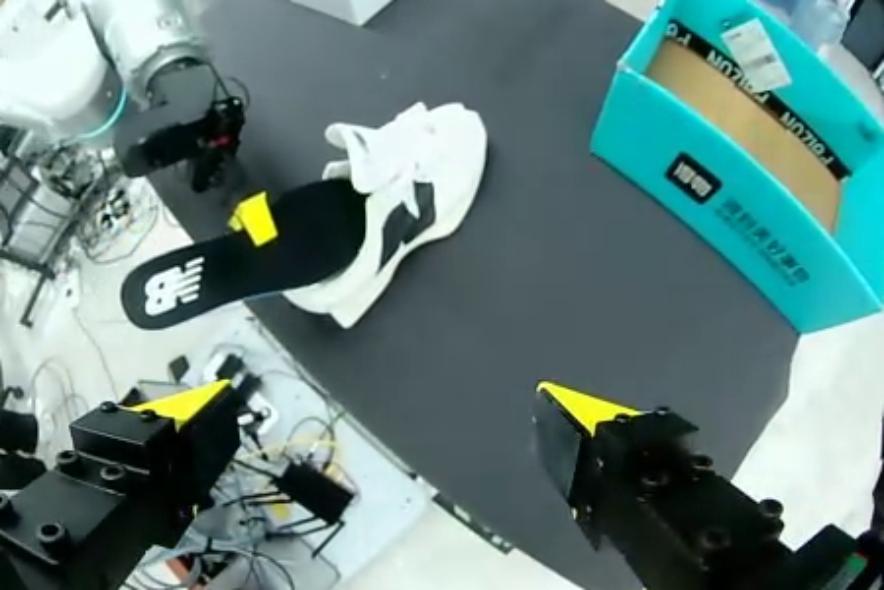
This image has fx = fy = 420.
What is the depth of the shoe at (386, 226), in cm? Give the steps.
Physical span ≈ 22.8 cm
Edge pixels: (364, 314), (417, 104)
Apparent span = √((417 - 364)² + (314 - 104)²) = 217 px
Distance = focal length · physical span / apparent span = 420 · 22.8 / 217 = 44.1 cm
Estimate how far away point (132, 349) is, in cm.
138.1
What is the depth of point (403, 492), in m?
0.969
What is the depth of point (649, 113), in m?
0.334
